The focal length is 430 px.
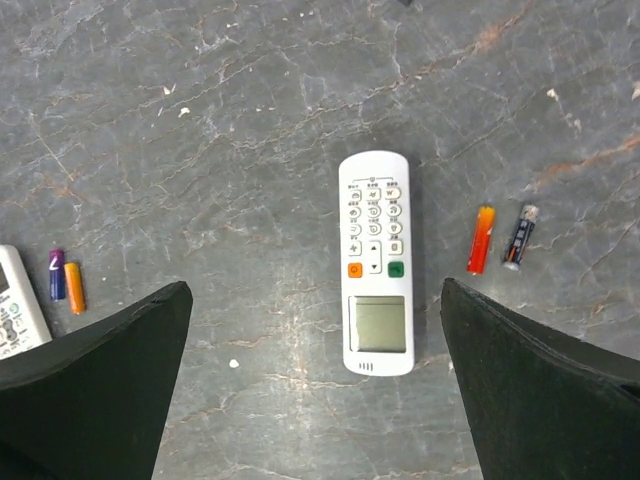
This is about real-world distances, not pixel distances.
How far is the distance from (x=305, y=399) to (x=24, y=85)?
1.245 ft

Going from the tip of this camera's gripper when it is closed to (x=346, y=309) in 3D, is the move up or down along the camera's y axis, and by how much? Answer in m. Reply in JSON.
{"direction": "down", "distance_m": 0.028}

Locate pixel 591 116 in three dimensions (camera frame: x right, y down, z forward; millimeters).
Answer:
(170, -77, 270)

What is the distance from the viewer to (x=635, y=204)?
26.1cm

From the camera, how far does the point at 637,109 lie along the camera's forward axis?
26.3cm

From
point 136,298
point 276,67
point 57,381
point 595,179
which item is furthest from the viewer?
point 136,298

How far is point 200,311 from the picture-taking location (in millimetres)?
338

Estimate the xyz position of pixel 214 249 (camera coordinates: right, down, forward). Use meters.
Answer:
(-0.082, 0.007, 0.336)

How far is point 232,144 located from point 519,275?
8.92 inches

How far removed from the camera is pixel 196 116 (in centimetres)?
34.6

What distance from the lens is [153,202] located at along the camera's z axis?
353 mm

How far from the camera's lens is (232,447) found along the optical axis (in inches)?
12.82

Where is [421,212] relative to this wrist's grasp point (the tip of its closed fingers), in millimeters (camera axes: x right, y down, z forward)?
(71, -36, 146)

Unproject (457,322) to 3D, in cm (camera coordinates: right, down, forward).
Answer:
(4.2, 2.5, 13.2)

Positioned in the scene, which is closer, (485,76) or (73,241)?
(485,76)

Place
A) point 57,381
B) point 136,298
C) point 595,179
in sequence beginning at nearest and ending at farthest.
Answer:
point 57,381 < point 595,179 < point 136,298

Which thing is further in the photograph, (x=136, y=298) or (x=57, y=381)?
(x=136, y=298)

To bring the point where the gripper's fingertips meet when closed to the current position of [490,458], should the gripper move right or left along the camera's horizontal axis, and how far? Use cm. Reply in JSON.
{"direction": "right", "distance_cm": 4.5}

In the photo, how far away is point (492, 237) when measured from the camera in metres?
0.28

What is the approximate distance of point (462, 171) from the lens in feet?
0.95

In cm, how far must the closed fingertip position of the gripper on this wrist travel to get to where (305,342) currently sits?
17.4

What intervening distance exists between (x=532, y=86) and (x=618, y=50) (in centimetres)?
5.2

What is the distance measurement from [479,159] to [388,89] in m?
0.08

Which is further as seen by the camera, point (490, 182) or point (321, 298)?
point (321, 298)

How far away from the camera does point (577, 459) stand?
72 millimetres

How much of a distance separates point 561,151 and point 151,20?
13.15 inches

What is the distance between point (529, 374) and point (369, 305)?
19.6cm
